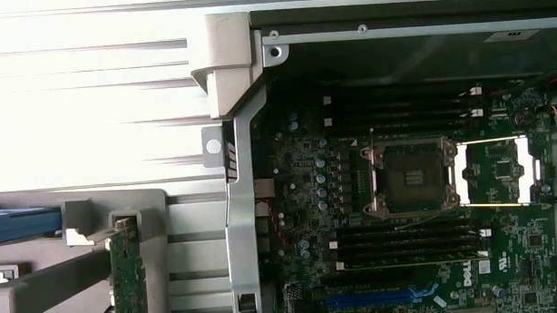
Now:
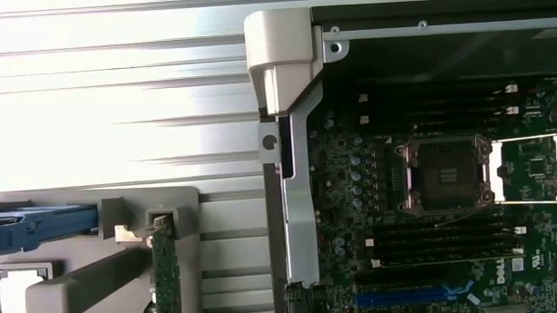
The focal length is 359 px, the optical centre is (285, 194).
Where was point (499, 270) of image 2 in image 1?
[465, 273]
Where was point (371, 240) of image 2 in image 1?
[335, 243]
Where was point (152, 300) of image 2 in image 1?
[111, 303]
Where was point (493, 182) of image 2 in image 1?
[459, 185]
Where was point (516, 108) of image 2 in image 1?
[480, 110]
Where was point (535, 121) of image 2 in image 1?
[501, 123]
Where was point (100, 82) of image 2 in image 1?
[67, 84]
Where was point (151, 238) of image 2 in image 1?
[109, 240]
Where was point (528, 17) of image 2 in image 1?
[470, 21]
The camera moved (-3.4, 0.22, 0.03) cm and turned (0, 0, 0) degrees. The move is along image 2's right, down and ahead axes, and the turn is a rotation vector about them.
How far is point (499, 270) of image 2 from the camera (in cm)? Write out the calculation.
Same point in image 1: (465, 273)
Lens distortion: small
Without the rotation = (465, 273) rotated by (0, 0, 0) degrees = (465, 273)
Disparity in x = 465 - 499 = -34 px
Pixels from centre = 465 - 285 = 180 px
Depth = (focal length * move right - pixels from centre * move ahead) / disparity = (359 * (-3.4) - 180 * 0.03) / (-34) = (-1220.6 - 5.4) / (-34) = -1226 / (-34) = 36.1 cm
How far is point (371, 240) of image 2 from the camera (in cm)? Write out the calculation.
Same point in image 1: (335, 243)
Lens distortion: small
Without the rotation = (335, 243) rotated by (0, 0, 0) degrees = (335, 243)
Disparity in x = 335 - 371 = -36 px
Pixels from centre = 335 - 285 = 50 px
Depth = (focal length * move right - pixels from centre * move ahead) / disparity = (359 * (-3.4) - 50 * 0.03) / (-36) = (-1220.6 - 1.5) / (-36) = -1222.1 / (-36) = 33.9 cm
